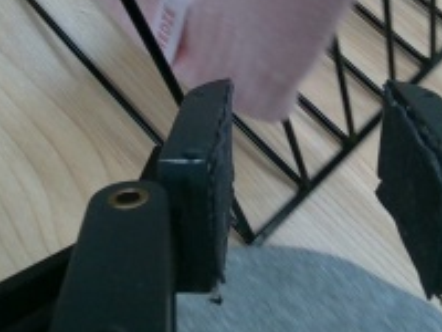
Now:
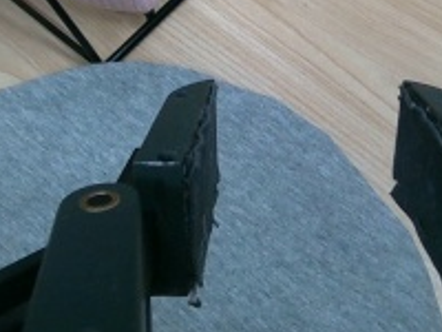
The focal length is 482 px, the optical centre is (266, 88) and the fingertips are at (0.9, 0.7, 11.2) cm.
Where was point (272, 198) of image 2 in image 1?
out of view
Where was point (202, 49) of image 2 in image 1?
[352, 229]
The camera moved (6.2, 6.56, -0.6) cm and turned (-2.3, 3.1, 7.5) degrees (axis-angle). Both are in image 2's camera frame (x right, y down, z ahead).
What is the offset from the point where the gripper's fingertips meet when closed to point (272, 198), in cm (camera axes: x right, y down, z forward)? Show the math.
Same point in image 1: out of view, so can't triangulate
Estimated depth: about 18.8 cm
Right of the camera = (x - centre x) * depth / focal length = (272 - 266) * 18.8 / 482 = 0.2 cm
Down from the camera = (y - centre y) * depth / focal length = (198 - 88) * 18.8 / 482 = 4.3 cm
Offset = (right, down, depth) - fingertips = (0.2, 4.3, 18.8) - (0.9, 0.7, 11.2) = (-0.7, 3.6, 7.6) cm
If I closed now, would that point be between the fingertips? no
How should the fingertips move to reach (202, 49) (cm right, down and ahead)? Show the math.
Same point in image 1: (352, 229)
Lens distortion: small
Without the rotation = (352, 229) rotated by (2.3, -3.1, -7.5) degrees = (341, 197)
Shift in y = 197 - 49 = 148 px
Pixels from centre = 197 - 88 = 109 px
Depth = (focal length * move down - pixels from centre * move ahead) / shift = (482 * 6.56 - 109 * (-0.6)) / 148 = (3161.92 - (-65.4)) / 148 = 3227.32 / 148 = 21.8 cm
Right of the camera = (x - centre x) * depth / focal length = (202 - 266) * 21.8 / 482 = -2.9 cm
Down from the camera = (y - centre y) * depth / focal length = (49 - 88) * 21.8 / 482 = -1.8 cm
Offset = (right, down, depth) - fingertips = (-2.9, -1.8, 21.8) - (0.9, 0.7, 11.2) = (-3.8, -2.5, 10.6) cm
If I closed now, would that point be between the fingertips? no
